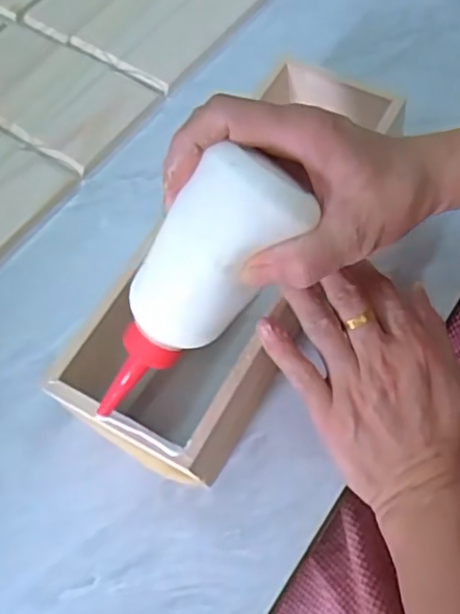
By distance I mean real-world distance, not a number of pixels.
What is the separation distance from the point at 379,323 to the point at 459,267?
3.97 inches

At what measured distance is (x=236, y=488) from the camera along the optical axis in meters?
0.377

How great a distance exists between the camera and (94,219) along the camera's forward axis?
470 millimetres

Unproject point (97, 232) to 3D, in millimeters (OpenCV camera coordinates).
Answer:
(-92, -56, 462)

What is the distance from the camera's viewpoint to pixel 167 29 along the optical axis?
0.541 metres

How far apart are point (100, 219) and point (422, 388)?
10.39 inches

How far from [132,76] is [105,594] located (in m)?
0.389

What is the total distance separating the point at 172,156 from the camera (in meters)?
0.281

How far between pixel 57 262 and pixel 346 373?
22.9cm

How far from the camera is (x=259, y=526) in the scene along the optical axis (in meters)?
0.368

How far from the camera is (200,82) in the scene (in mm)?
517

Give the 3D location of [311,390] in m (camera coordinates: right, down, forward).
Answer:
(0.047, 0.045, 0.343)

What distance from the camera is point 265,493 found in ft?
1.226

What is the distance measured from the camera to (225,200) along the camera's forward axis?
27.2 cm

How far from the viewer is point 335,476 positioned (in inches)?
14.55

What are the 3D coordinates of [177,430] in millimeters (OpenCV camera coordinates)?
(-29, 74, 399)
